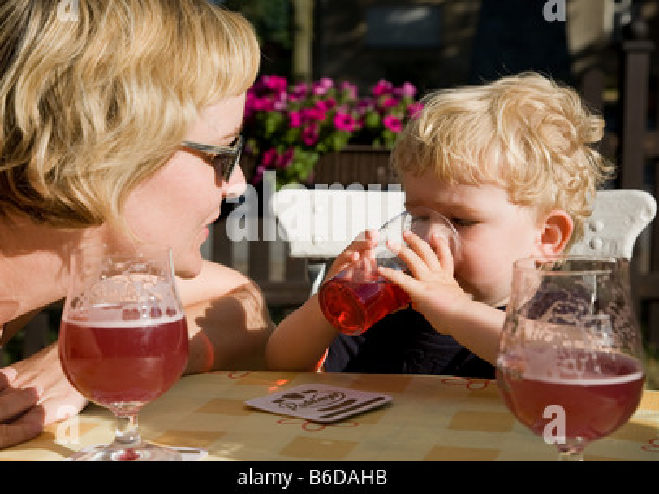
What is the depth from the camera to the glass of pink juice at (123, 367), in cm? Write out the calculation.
Edges: (123, 251), (123, 461)
Physical size parallel to the image plane ≈ 31.1 cm
Size in the image = 461 - 251 = 210 px
Focal length ≈ 800 px
Distance from the camera = focal length · physical size / size in the image = 800 · 31.1 / 210 = 118.5 cm
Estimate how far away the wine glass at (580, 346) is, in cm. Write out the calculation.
Edges: (568, 257), (568, 461)
Physical size parallel to the image plane ≈ 25.2 cm
Size in the image = 461 - 257 = 204 px
Distance from the camera = focal length · physical size / size in the image = 800 · 25.2 / 204 = 98.8 cm
